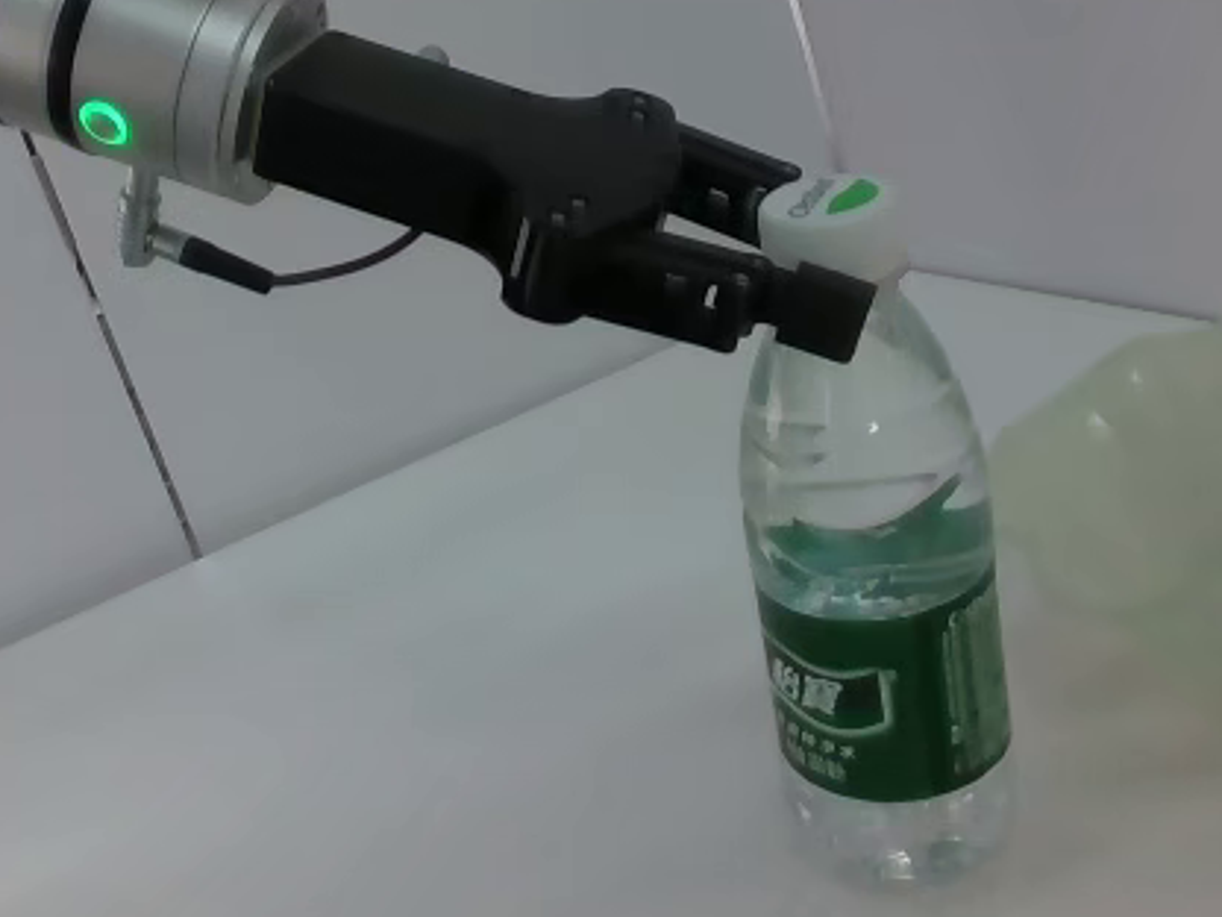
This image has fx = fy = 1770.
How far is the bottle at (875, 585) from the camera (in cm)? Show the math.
Physical size ≈ 19.0 cm
Edges: (825, 177), (913, 883)
Size in pixels = sqrt((913 - 825)^2 + (883 - 177)^2) = 711 px
Distance from the camera = focal length * physical size / size in pixels = 1770 * 19.0 / 711 = 47.3 cm
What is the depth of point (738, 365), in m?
0.916
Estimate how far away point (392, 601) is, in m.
0.765
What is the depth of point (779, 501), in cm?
44.8
